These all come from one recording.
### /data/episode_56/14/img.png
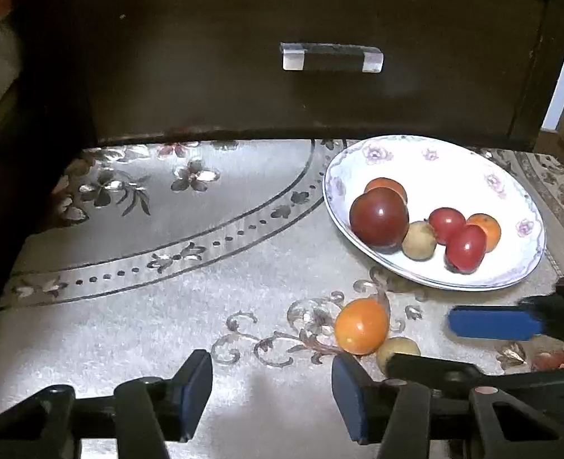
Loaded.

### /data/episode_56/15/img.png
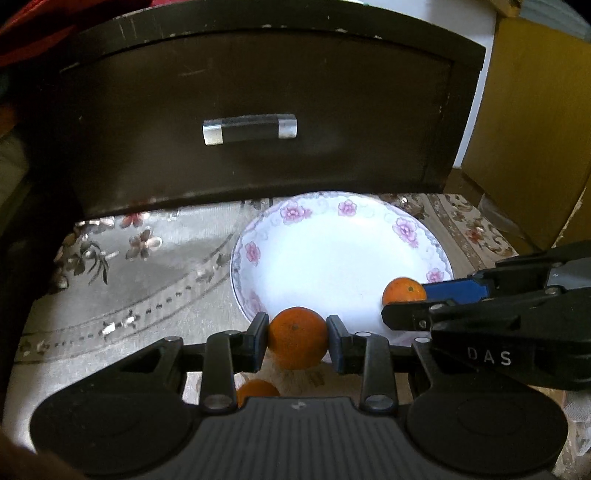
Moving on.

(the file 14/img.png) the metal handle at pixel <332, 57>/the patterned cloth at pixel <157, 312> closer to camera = The patterned cloth.
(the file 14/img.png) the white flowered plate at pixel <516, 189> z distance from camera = 32.0 cm.
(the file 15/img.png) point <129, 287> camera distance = 21.9 cm.
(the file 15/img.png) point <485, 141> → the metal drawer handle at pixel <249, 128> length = 79.7 cm.
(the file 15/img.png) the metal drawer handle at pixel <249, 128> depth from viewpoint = 23.5 cm.
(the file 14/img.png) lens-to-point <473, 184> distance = 34.6 cm.
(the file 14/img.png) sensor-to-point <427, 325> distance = 25.6 cm.
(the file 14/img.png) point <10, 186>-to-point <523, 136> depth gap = 13.4 cm.
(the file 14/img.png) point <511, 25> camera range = 33.6 cm.
